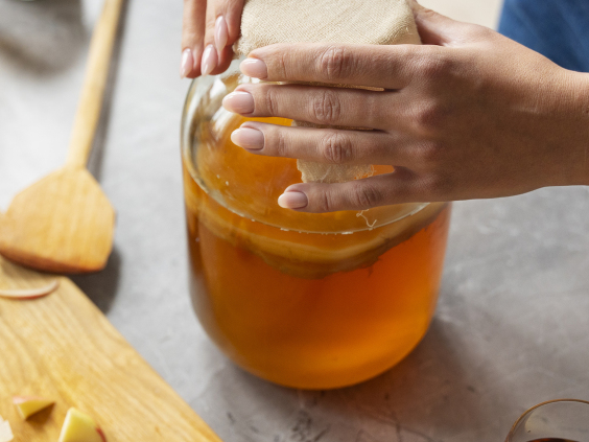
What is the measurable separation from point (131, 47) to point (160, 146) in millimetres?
162

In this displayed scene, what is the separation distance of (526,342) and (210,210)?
13.0 inches

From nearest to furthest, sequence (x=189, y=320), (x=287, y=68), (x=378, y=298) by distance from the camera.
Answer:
(x=287, y=68) < (x=378, y=298) < (x=189, y=320)

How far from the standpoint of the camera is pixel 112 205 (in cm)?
97

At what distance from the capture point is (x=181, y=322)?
2.89ft

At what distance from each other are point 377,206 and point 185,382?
0.94 feet

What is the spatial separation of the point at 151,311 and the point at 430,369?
0.26m

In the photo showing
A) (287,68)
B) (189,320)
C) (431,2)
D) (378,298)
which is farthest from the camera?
(431,2)

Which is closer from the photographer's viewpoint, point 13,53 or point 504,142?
point 504,142

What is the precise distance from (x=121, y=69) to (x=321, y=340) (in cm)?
50

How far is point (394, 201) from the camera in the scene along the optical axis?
0.63 m

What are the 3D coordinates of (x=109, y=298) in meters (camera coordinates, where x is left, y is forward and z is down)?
(0.17, 0.90, 0.07)

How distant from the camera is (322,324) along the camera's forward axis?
2.39ft

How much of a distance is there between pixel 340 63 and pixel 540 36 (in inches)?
26.0

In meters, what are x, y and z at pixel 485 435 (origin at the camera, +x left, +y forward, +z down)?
(-0.16, 0.79, 0.18)

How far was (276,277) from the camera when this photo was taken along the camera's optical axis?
2.32ft

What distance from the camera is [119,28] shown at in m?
1.14

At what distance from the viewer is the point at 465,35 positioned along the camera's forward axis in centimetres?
65

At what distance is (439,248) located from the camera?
76cm

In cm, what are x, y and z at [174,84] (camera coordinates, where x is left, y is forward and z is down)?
(14, 109, -16)

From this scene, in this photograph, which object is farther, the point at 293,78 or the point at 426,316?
the point at 426,316

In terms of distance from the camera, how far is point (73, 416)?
75 cm
